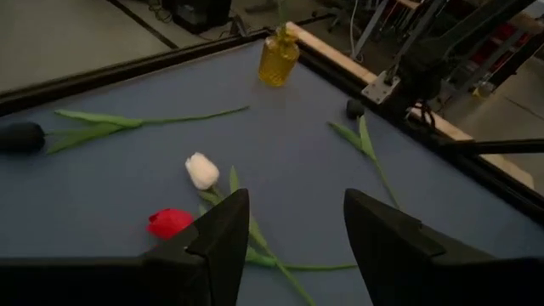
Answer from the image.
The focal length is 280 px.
Straight-line range from the fingertips to the red flower near <170, 223>: 0.206m.
Straight-line range from the fingertips to the white flower near <202, 170>: 0.246m.
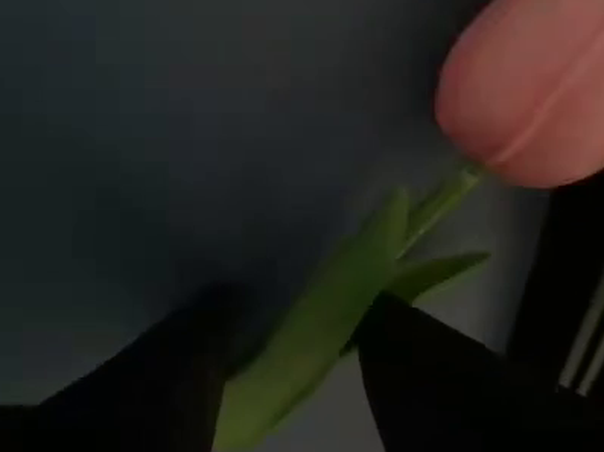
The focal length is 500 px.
Straight-line range from the fingertips to the pink tulip near <571, 72>: 0.066m.
